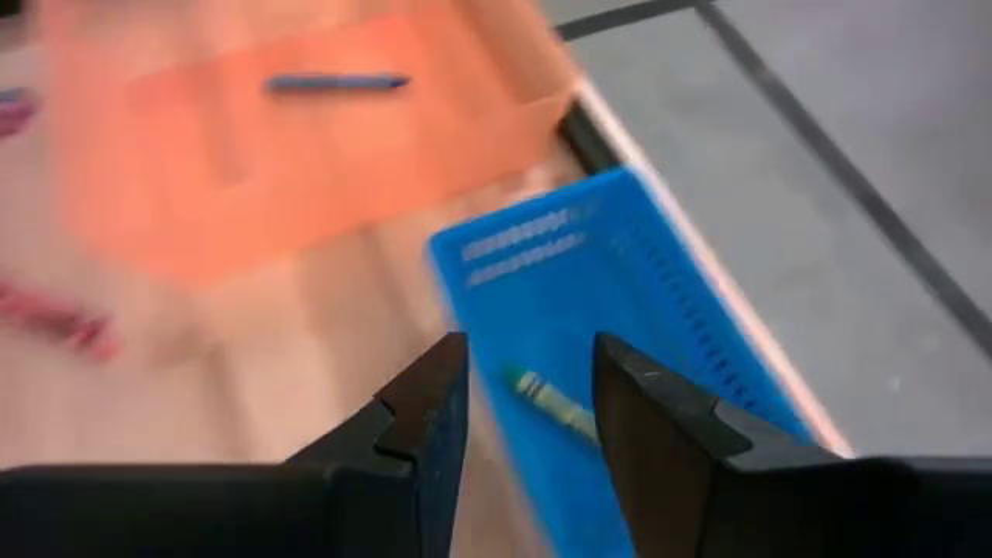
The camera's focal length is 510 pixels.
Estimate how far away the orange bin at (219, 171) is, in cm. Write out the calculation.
Actual span: about 30.1 cm
Edge pixels: (56, 142), (549, 142)
Apparent span = 549 - 56 = 493 px
Depth = focal length * actual span / apparent span = 510 * 30.1 / 493 = 31.1 cm
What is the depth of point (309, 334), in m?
0.266
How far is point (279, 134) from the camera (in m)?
0.315
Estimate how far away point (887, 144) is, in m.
1.406
